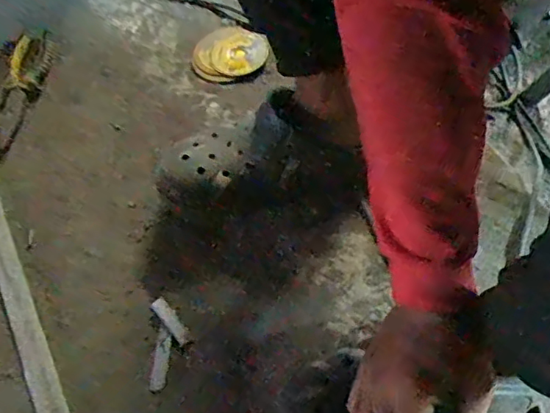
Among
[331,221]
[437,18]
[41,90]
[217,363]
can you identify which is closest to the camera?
[437,18]

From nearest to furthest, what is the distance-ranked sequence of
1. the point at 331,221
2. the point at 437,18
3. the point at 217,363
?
the point at 437,18, the point at 217,363, the point at 331,221

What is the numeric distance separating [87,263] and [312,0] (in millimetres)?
334

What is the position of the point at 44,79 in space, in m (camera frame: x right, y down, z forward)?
(-0.273, -0.151, 0.696)

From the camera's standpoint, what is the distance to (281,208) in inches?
21.23

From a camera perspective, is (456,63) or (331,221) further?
(331,221)

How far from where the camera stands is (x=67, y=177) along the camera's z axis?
652mm

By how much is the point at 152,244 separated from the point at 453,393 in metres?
0.31

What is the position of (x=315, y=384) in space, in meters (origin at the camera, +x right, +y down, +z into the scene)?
(0.034, 0.149, 0.471)

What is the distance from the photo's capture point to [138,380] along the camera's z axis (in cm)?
50.4

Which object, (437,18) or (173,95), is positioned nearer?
(437,18)

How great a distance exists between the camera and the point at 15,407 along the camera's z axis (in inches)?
19.95

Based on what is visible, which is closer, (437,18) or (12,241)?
(437,18)

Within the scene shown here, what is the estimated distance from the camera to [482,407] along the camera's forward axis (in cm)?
35.5

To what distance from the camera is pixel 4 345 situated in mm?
533

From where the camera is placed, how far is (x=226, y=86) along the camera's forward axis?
674mm

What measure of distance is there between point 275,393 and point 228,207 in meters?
0.17

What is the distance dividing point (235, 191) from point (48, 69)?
323mm

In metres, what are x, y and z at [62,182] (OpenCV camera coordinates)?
(-0.234, -0.027, 0.645)

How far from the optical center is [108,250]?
22.94 inches

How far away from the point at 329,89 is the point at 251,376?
266 mm

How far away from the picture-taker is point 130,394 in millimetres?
497

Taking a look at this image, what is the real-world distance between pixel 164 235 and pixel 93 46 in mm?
314
